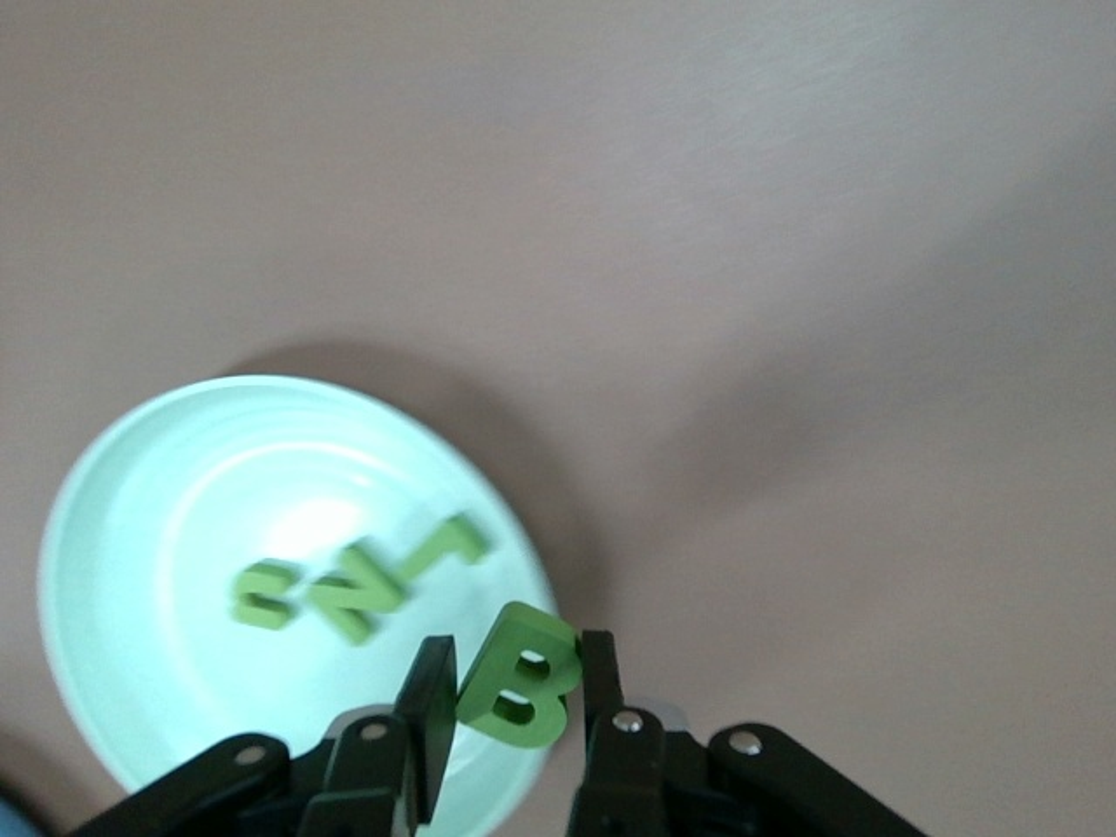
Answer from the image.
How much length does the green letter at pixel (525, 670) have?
roughly 3.3 cm
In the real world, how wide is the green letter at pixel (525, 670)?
roughly 2.2 cm
